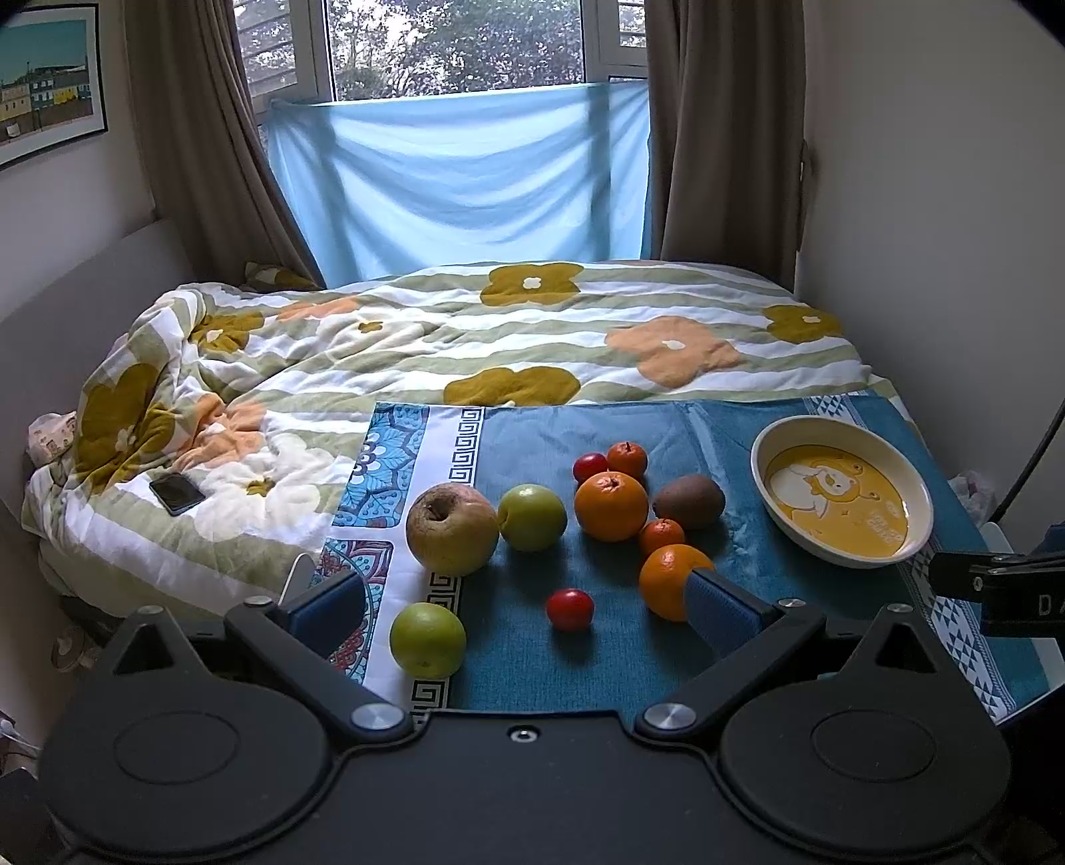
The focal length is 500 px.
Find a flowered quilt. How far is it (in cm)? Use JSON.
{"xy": [466, 346], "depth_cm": 109.5}
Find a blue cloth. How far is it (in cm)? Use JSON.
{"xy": [600, 666], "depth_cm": 32.6}
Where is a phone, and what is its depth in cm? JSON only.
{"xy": [177, 494], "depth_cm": 75.7}
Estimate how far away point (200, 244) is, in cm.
139.1
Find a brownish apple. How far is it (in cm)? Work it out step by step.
Pixel: (451, 529)
Opposite edges: (418, 496), (485, 563)
Span in pixels = √((485 - 418)² + (563 - 496)²) = 95 px
Real span ≈ 7.3 cm
Distance from the camera = focal length · real span / span in pixels = 500 · 7.3 / 95 = 38.4 cm
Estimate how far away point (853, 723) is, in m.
0.051
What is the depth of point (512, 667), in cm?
33.0
